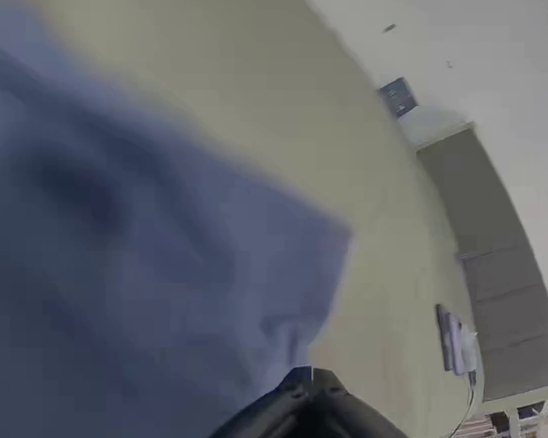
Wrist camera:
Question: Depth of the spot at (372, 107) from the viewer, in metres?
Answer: 0.728m.

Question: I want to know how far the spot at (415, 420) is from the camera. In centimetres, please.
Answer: 28.4cm.

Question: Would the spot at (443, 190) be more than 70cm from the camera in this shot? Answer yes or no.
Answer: Yes.

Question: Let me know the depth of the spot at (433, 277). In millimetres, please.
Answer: 566mm.

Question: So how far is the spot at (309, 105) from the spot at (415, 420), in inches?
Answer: 17.8in.

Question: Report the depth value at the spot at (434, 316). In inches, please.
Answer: 19.3in.

